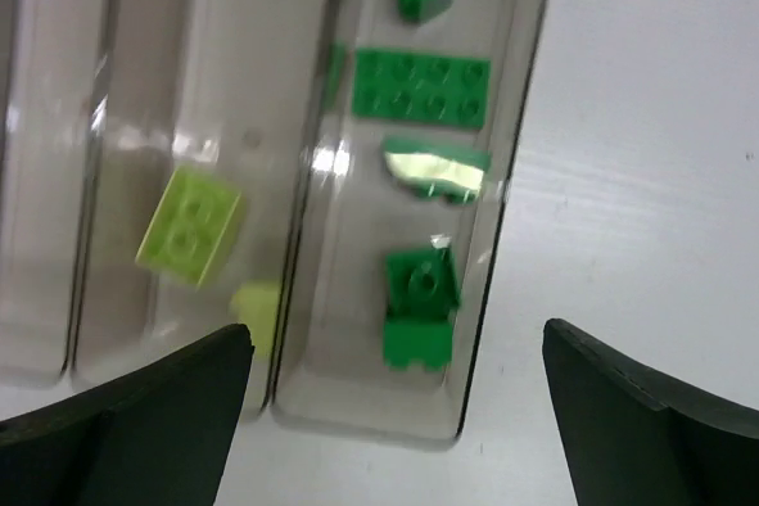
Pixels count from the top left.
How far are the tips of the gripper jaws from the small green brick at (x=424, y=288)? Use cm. 8.8 centimeters
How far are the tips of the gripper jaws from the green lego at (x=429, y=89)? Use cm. 13.1 centimeters
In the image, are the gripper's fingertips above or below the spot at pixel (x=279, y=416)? above
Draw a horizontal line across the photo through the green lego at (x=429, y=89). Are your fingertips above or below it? below
